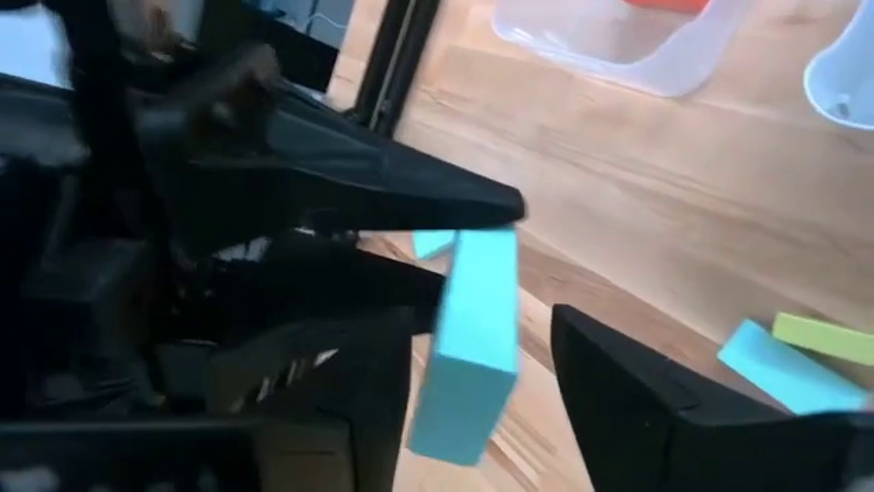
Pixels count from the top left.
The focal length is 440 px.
[request] left/right + up/down from the gripper axis to the light blue block at column 787, row 375
[reply] Right 17.4 centimetres and down 9.2 centimetres.
[request] End effector frame, image vertical: up or down toward the yellow-green block at column 824, row 336?
[reply] Down.
[request] How far forward of the tool tip is the yellow-green block at column 824, row 336, along the tool axis?
[reply] 9.2 centimetres.
[request] Looking at the gripper, is the yellow-green block at column 824, row 336 off to its left or its right?
[reply] Right.
[request] What's the forward offset of the light blue block at column 787, row 375 from the fingertips along the tool axis?
[reply] 10.2 centimetres.
